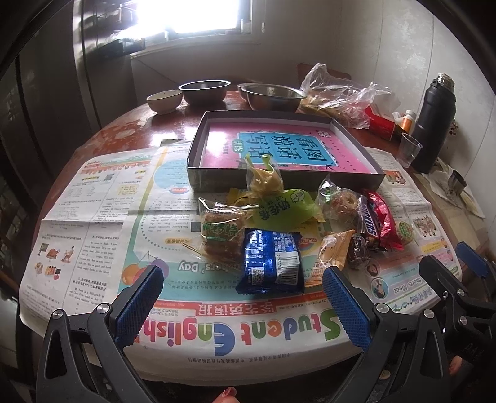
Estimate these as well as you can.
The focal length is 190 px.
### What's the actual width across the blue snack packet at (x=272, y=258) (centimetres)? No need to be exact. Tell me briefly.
Around 5 centimetres across.

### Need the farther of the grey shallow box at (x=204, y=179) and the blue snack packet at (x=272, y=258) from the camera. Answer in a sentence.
The grey shallow box is further.

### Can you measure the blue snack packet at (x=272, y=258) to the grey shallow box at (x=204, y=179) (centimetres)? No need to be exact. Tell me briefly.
About 13 centimetres.

